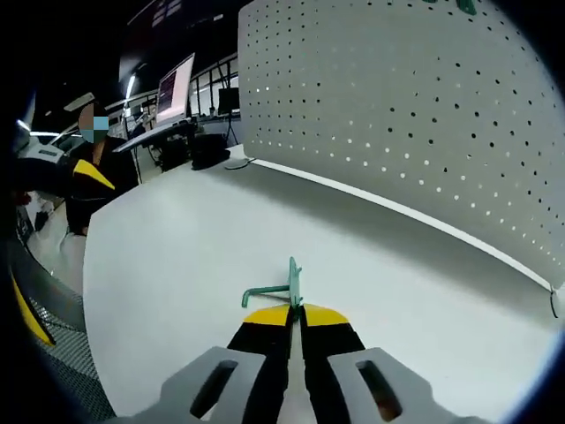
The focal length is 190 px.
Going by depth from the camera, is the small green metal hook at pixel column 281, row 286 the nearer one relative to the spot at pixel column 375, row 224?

Yep.

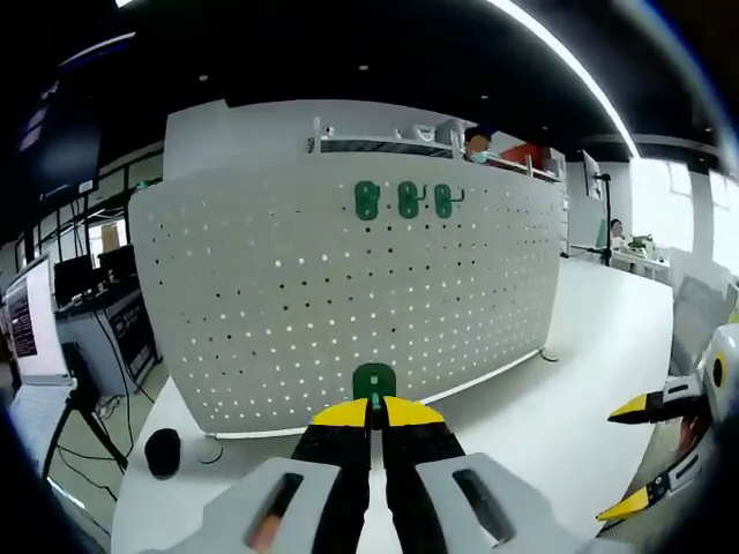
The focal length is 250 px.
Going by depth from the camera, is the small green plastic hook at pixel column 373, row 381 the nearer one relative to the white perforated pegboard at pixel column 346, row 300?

Yep.

